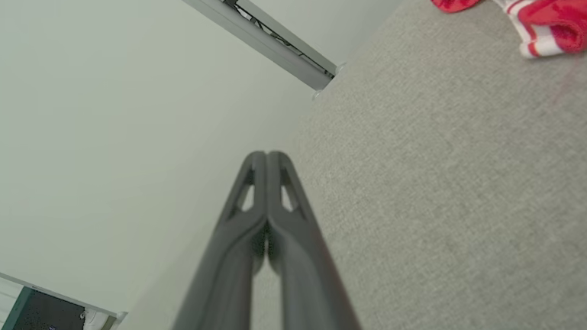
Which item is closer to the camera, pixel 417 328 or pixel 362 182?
pixel 417 328

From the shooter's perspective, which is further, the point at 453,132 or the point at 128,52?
the point at 128,52

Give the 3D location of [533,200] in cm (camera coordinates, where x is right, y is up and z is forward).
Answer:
(10.9, -1.6, 17.6)

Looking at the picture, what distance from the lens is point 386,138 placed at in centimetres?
27.9

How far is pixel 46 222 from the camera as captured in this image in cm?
93.7

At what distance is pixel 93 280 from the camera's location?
3.609 ft

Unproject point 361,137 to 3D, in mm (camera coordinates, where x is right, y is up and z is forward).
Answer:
(55, 23, 307)

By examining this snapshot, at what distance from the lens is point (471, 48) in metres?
0.254

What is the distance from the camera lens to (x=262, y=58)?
27.59 inches

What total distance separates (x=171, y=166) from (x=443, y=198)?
2.392 ft

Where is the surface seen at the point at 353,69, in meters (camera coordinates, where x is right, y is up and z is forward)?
(0.064, 0.106, 0.404)

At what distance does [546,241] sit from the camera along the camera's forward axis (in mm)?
164

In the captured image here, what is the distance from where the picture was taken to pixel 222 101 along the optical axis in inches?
29.60

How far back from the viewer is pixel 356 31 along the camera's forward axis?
682 mm

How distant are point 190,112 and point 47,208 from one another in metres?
0.478

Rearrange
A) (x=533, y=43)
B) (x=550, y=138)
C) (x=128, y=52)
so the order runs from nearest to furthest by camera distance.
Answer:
(x=550, y=138)
(x=533, y=43)
(x=128, y=52)

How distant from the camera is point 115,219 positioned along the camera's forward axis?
0.943m

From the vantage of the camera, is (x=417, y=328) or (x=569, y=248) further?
(x=417, y=328)

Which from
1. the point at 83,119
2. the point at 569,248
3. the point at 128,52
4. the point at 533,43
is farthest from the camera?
the point at 83,119

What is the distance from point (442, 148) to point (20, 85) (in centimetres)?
80.2

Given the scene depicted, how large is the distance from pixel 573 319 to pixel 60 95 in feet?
2.739

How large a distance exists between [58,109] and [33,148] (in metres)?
0.134

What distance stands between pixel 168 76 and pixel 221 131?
0.160 metres
